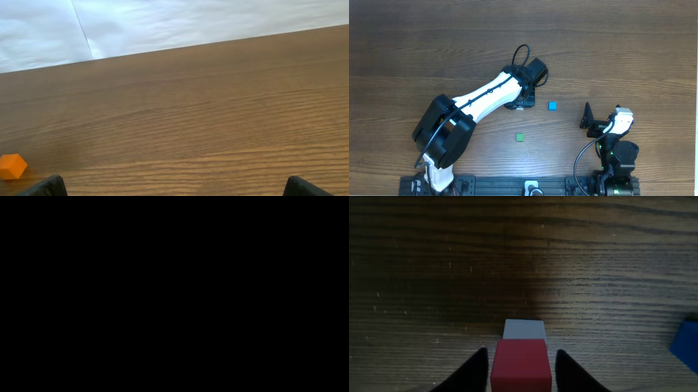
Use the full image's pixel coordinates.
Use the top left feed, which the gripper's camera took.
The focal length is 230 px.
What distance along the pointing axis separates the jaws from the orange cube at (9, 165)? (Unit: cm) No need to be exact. Around 17 cm forward.
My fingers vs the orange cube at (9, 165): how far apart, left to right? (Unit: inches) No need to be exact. Estimate: 9 in left.
